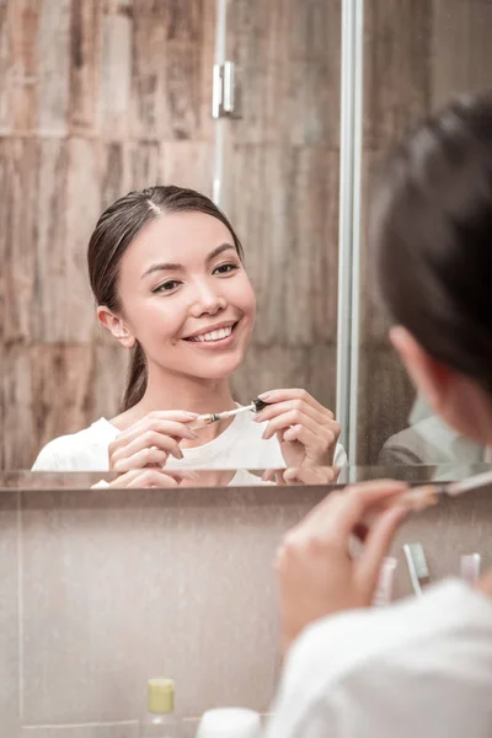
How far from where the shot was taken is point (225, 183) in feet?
3.35

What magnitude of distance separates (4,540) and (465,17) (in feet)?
2.53

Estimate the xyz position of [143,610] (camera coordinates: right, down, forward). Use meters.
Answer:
(-0.11, 0.25, 1.05)

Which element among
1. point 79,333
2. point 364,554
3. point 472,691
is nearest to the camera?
point 472,691

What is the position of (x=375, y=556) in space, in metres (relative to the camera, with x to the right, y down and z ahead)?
(0.08, 0.12, 0.63)

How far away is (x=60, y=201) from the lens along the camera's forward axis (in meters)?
0.99

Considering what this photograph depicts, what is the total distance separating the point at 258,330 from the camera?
1.05 m

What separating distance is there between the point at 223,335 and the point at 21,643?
1.24ft

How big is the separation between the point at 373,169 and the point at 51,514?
19.7 inches

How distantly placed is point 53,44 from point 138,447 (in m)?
0.41

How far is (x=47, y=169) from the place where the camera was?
98cm

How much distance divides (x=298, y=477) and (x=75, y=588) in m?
0.26

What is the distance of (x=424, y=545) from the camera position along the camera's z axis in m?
1.13

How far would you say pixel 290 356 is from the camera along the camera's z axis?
1059 mm

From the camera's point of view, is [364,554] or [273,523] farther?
[273,523]

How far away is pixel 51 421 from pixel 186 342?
0.52 ft

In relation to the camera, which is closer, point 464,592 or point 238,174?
point 464,592

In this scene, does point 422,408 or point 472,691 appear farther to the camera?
point 422,408

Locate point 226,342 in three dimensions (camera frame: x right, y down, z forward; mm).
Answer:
(-20, -27, 1043)

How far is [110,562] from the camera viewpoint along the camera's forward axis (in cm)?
105

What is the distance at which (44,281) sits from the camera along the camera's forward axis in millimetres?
986

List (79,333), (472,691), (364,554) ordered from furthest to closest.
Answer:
(79,333)
(364,554)
(472,691)

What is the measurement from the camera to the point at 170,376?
103 cm
